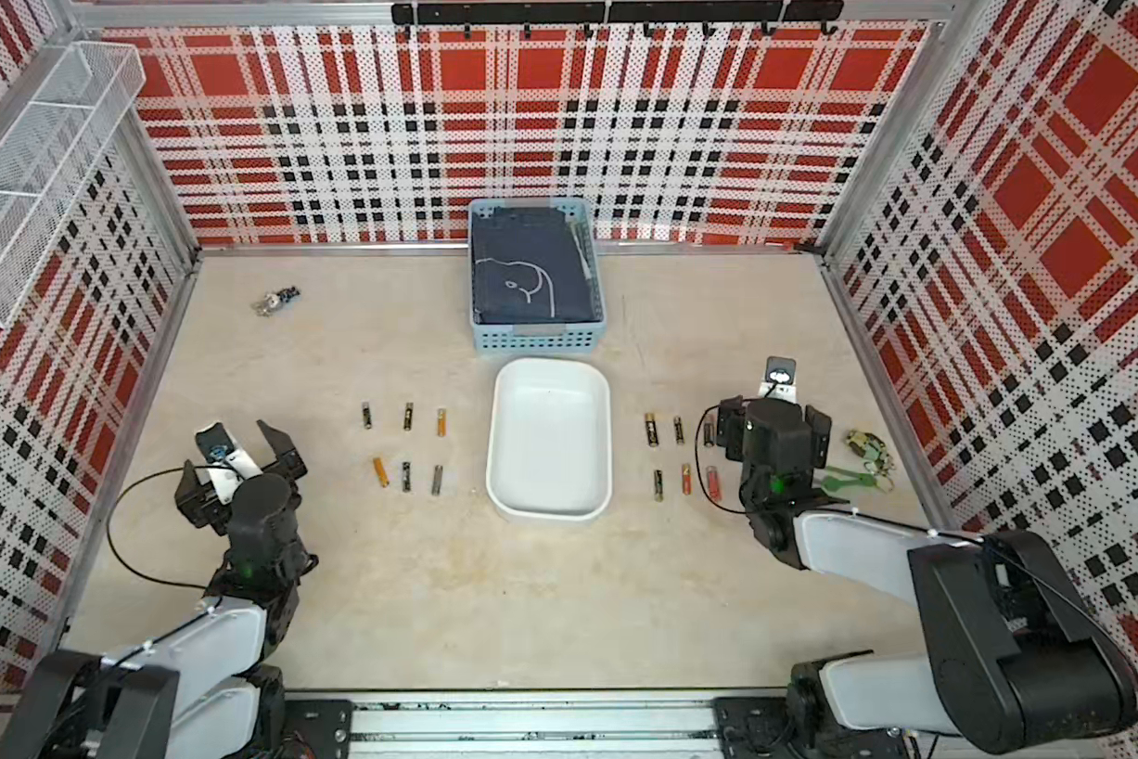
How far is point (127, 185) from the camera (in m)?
1.097
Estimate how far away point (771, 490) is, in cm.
73.1
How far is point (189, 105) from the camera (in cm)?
105.2
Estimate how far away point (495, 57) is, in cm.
99.9
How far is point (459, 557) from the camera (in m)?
0.884
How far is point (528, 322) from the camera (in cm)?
101.5
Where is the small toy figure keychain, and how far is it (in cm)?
(264, 306), 113.0 cm
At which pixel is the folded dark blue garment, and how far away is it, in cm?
(530, 264), 109.7 cm
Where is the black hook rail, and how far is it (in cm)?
(771, 10), 90.1 cm
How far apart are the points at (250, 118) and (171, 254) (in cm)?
32.3
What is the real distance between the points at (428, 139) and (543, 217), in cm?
24.6
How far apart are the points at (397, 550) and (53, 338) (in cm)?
53.4
